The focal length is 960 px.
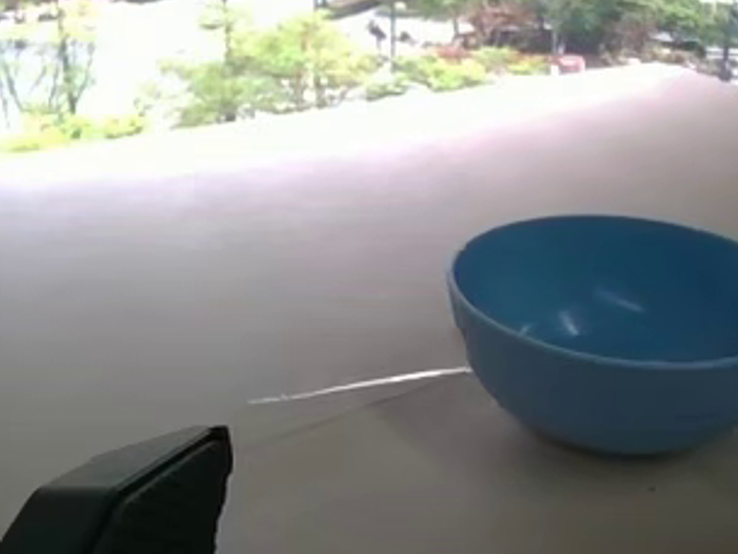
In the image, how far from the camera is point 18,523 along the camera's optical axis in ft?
0.252

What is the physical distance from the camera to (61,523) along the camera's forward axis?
0.076m

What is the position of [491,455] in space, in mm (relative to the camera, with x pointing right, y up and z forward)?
(43, -63, 335)

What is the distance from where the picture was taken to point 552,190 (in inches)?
23.43

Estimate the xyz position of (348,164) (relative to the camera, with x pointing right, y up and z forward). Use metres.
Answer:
(-0.012, 0.073, 0.647)

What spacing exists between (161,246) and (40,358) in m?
0.123

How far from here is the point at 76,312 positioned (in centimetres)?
45.2

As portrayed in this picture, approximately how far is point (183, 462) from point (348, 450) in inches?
10.08

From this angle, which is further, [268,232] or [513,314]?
[268,232]

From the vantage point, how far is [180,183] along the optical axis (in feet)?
2.008

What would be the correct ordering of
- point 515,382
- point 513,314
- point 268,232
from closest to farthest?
point 515,382 < point 513,314 < point 268,232

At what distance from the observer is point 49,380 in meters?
0.394

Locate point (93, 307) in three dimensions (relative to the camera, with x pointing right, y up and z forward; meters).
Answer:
(-0.124, -0.015, 0.455)

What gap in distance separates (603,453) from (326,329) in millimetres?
146

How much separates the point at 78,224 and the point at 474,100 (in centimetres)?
36.2

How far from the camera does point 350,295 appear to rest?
45.8 centimetres

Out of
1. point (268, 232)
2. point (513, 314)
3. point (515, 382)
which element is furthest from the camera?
point (268, 232)

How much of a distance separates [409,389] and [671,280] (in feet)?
0.389

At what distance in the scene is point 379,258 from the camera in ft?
1.634

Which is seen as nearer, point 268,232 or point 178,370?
point 178,370

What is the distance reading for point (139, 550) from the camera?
7.8 centimetres

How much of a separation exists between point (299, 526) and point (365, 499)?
25mm
